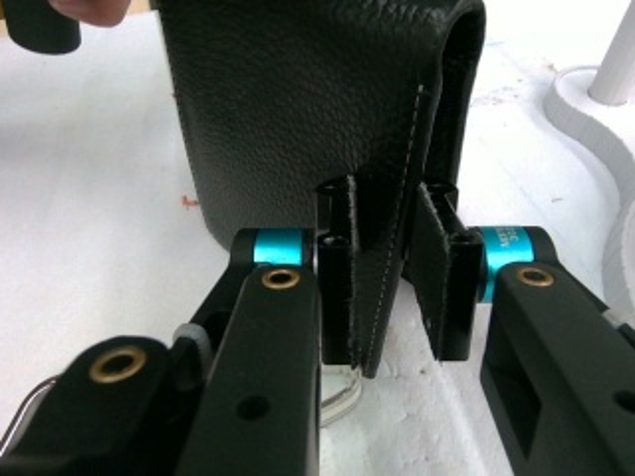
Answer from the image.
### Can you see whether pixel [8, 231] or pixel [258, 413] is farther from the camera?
pixel [8, 231]

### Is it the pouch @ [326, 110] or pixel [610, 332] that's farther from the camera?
pouch @ [326, 110]

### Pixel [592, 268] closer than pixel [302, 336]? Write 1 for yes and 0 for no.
0

